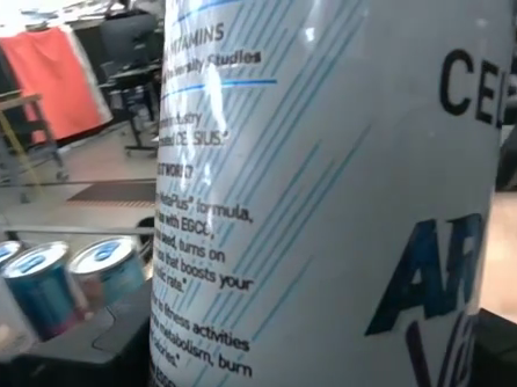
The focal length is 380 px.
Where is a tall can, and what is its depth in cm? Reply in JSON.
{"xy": [333, 96], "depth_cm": 5.1}
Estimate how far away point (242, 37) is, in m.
0.053
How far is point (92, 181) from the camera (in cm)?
405.7
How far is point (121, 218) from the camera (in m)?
3.041
